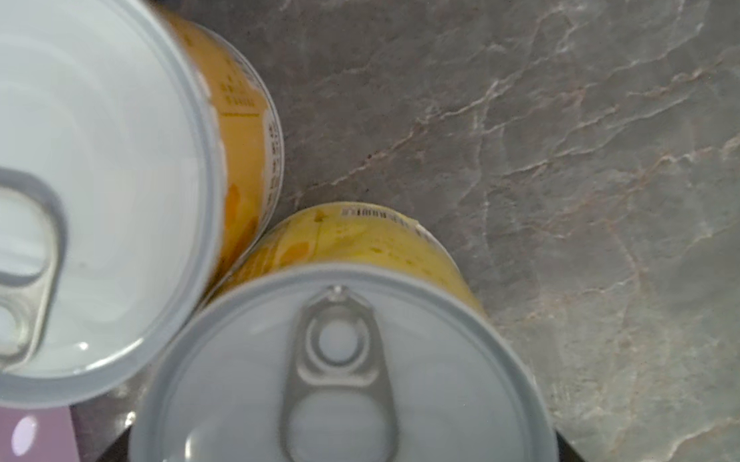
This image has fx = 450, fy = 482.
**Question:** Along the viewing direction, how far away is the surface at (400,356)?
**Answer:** 7.8 cm

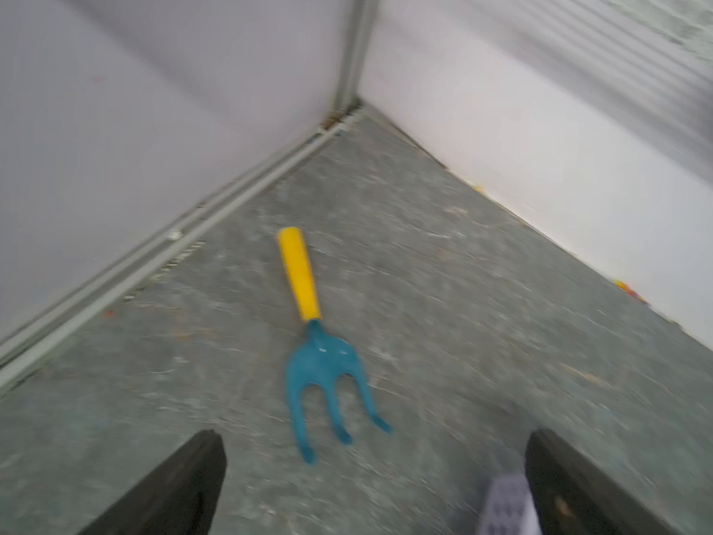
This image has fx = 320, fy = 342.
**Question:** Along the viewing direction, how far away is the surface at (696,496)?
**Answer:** 32.8 cm

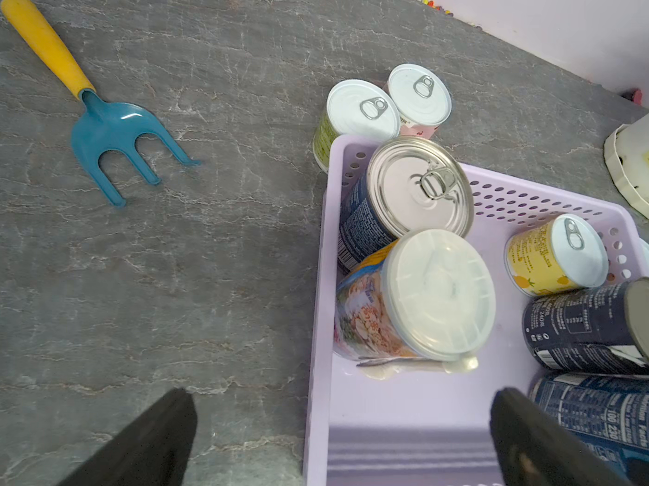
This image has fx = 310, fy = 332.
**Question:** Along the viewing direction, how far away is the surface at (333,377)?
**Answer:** 27.3 cm

